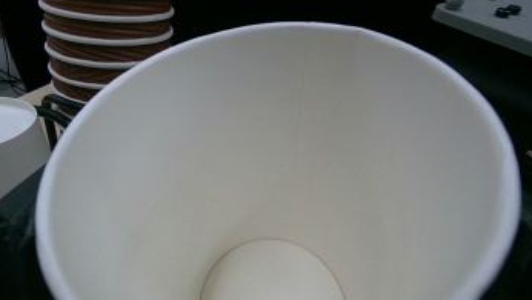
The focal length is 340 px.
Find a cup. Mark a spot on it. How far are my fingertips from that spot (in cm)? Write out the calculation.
Where the fingertips would meet: pixel (252, 159), depth ~ 11.4 cm
Cup: pixel (283, 183), depth ~ 12.5 cm
Forward = object depth - fingertip depth = 12.5 - 11.4 = 1.1 cm
Right of the fingertips ~ 1.3 cm
Down from the fingertips ~ 1.0 cm
Distance = sqrt(forward**2 + right**2 + down**2) = sqrt(1.1**2 + 1.3**2 + 1.0**2) = 2.0 cm
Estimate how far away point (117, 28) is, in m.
0.204
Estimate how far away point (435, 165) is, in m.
0.075
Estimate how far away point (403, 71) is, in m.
0.082
